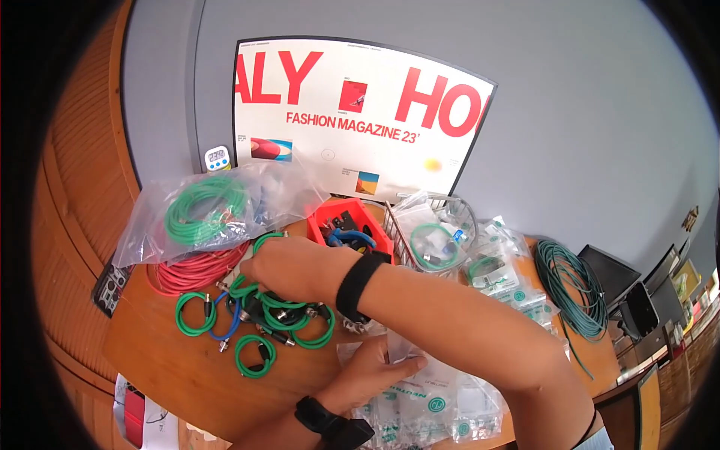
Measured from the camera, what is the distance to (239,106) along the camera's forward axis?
403 millimetres

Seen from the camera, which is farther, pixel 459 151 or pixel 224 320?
pixel 459 151

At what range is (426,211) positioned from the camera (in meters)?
0.55

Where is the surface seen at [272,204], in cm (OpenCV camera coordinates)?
(-22.7, -7.3, 43.3)

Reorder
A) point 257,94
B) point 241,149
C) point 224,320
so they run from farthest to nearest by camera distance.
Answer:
1. point 241,149
2. point 257,94
3. point 224,320

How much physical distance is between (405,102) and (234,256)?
0.46 meters

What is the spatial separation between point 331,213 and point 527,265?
58.5 centimetres

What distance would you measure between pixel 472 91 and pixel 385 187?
1.061 ft

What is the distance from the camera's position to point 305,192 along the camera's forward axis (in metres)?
0.51

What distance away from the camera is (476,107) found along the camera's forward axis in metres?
0.43

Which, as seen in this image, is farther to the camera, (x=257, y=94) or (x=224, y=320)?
(x=257, y=94)

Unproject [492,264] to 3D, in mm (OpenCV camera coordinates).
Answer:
(248, 55, 477)

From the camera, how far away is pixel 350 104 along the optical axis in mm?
430

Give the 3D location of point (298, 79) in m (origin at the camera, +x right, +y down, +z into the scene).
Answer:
(-0.178, -0.340, 0.379)

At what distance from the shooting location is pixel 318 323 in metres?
0.35

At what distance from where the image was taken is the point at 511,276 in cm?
42.8

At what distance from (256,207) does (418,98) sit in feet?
1.27

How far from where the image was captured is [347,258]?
0.22m

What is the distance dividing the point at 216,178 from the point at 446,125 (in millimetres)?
500

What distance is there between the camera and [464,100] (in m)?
0.41

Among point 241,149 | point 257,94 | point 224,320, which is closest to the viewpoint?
point 224,320

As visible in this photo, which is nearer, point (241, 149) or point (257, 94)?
point (257, 94)

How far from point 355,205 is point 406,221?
0.12 m
